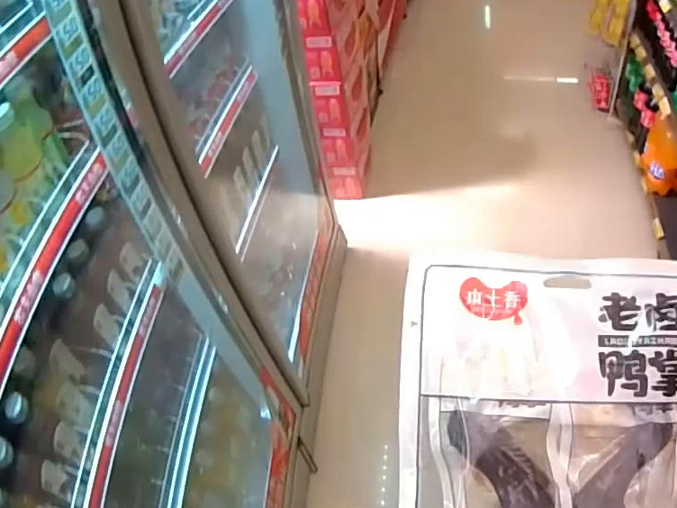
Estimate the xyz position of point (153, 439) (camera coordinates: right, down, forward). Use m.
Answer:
(-0.389, 0.354, 1.020)

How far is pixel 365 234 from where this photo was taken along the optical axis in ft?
6.562

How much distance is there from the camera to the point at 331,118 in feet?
6.161

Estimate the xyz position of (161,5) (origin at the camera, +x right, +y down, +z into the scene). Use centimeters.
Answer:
(-38.5, -47.2, 98.9)

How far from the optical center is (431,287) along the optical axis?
332mm

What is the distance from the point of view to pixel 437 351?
31.6 centimetres

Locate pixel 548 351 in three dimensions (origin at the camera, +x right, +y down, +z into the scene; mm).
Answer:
(118, 56, 296)

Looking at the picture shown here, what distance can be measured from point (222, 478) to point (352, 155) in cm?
123.6

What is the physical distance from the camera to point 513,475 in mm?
282

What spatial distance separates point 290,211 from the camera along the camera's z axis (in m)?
1.761

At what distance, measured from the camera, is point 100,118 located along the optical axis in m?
0.688

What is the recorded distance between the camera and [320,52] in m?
1.666

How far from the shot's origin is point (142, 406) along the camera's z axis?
3.215 feet

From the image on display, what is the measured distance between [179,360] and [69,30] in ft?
2.486
